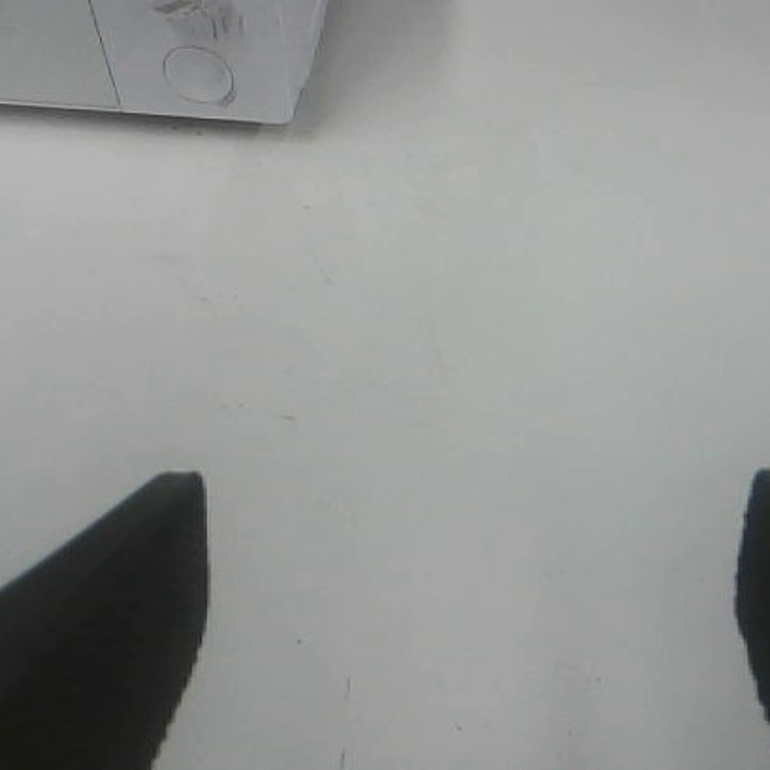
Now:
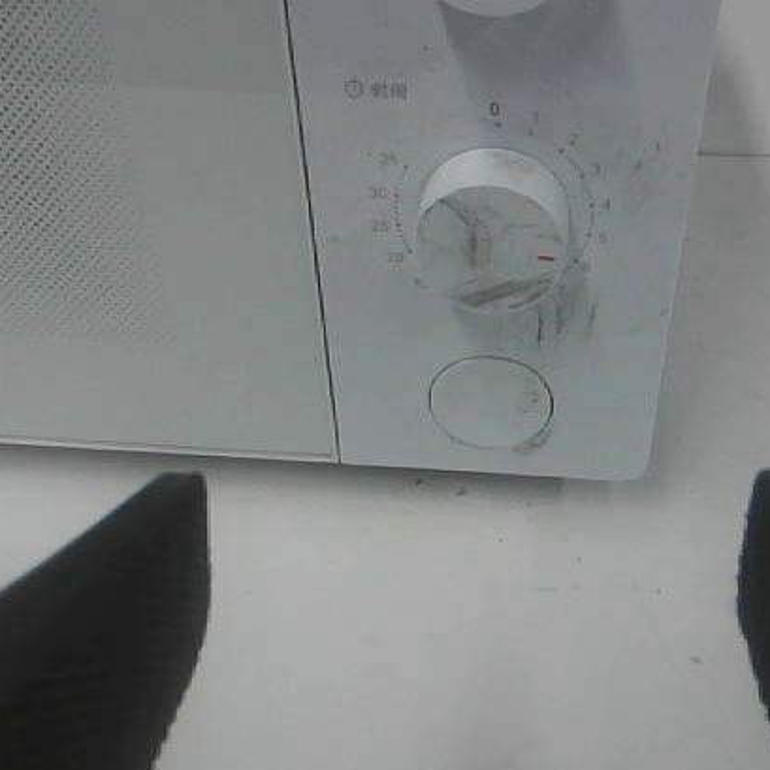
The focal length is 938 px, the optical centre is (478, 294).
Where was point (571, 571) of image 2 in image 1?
[252, 171]
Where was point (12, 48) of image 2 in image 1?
out of view
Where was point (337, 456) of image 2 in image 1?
[119, 107]
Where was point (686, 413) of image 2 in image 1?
[344, 95]
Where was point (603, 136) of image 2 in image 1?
out of view
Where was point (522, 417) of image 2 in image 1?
[217, 83]
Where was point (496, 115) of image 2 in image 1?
out of view
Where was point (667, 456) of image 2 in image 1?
[324, 117]
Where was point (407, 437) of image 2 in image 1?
[156, 95]
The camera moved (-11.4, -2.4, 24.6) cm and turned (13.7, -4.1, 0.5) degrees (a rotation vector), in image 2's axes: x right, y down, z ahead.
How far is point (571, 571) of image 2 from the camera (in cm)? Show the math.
Same point in image 1: (252, 171)
Lens distortion: small
Without the rotation = (252, 171) rotated by (-13.7, 4.1, -0.5) degrees = (323, 398)
Parallax in x = 323 − 571 = -248 px
Pixels from centre = 323 − 478 = -155 px
Depth = (focal length × move right − pixels from centre × move ahead) ÷ parallax = (938 × (-11.4) − (-155) × 24.6) ÷ (-248) = (-10693.2 − (-3813)) ÷ (-248) = -6880.2 ÷ (-248) = 27.7 cm
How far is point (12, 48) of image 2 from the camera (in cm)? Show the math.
Same point in image 1: out of view, so can't triangulate
Estimated depth ≈ 22.0 cm
